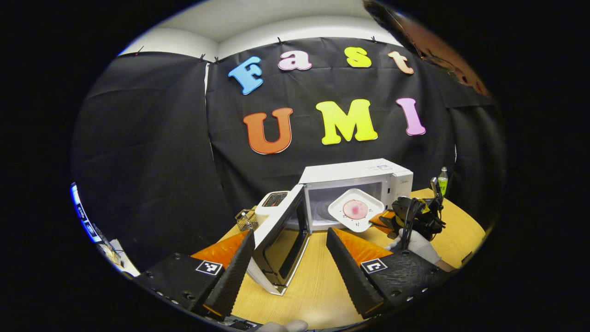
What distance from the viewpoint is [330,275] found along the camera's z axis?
0.29 metres

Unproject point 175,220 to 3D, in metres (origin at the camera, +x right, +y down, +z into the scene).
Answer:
(-0.686, 0.343, 0.591)

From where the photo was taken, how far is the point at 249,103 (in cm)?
80.7

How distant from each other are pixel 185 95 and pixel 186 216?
84.1 centimetres

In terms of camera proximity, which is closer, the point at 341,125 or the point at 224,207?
the point at 341,125

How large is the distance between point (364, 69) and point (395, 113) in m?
0.39

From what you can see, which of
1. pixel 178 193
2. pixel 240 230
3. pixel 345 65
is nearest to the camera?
pixel 240 230

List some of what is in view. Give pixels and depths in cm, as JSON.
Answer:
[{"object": "oven door", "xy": [281, 240], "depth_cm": 27.8}]

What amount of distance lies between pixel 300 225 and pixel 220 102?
3.145 feet

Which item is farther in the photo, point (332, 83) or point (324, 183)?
point (332, 83)

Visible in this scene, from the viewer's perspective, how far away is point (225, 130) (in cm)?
83.2

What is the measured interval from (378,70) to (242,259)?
3.885 ft

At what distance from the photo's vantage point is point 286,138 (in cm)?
81.8

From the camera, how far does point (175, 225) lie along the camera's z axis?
58.5cm

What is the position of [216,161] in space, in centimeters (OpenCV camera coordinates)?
(-50.1, -4.9, 85.5)

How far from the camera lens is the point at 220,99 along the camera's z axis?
2.655ft

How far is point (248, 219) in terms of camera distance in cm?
54.8

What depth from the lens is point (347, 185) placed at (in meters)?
0.44
